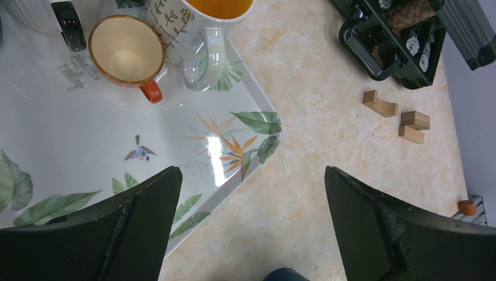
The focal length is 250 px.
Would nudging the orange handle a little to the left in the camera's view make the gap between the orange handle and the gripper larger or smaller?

larger

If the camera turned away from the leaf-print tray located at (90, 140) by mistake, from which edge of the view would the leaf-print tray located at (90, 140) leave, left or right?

left

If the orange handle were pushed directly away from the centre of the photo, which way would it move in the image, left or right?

left

